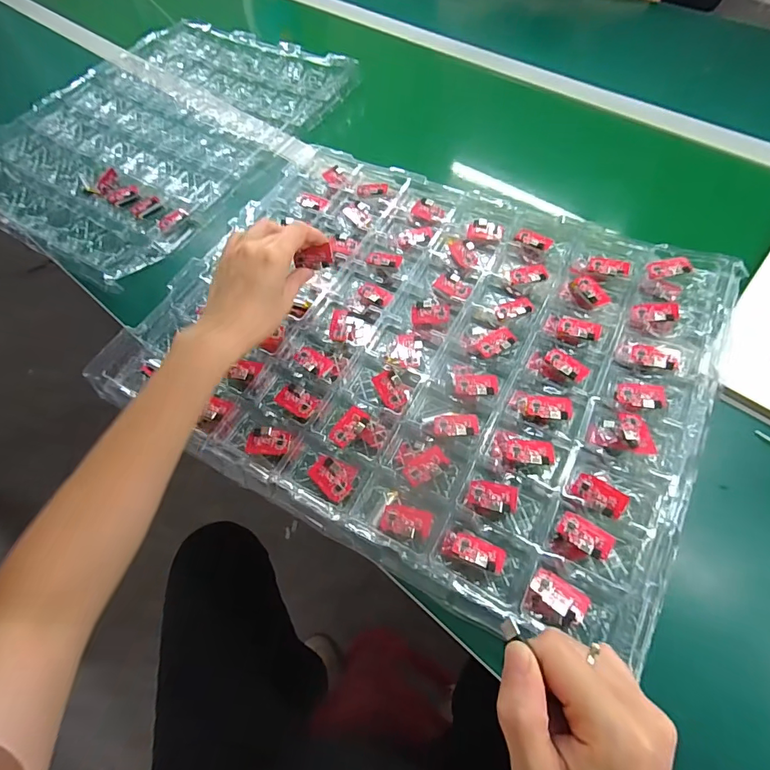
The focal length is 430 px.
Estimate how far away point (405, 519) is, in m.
0.320
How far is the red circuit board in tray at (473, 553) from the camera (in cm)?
30.7
